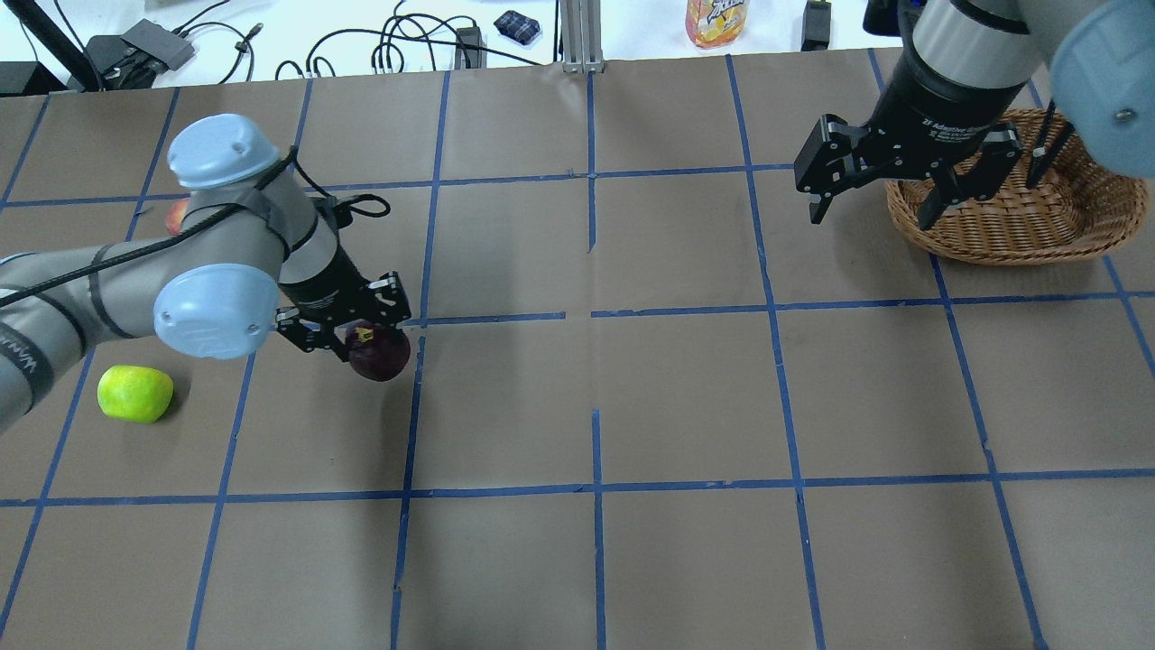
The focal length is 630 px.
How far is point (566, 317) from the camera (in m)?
0.884
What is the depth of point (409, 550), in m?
0.769
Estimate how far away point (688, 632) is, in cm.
71.3
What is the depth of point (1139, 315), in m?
0.838
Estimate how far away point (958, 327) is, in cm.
84.2
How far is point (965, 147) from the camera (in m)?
0.419
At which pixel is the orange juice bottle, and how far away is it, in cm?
(709, 23), 114.9 cm
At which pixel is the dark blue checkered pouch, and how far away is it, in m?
(520, 28), 1.206 m
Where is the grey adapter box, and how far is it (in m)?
(172, 49), 1.228 m
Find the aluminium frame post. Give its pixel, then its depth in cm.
(582, 51), 102.7 cm
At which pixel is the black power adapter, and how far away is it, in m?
(817, 16), 1.161 m
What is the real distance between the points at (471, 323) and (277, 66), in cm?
72.4
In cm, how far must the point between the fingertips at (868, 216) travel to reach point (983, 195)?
8.5
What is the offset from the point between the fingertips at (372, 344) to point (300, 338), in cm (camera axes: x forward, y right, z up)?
-6.9, -5.7, 0.9
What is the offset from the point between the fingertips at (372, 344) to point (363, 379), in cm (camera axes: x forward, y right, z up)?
8.8, -4.1, -5.1
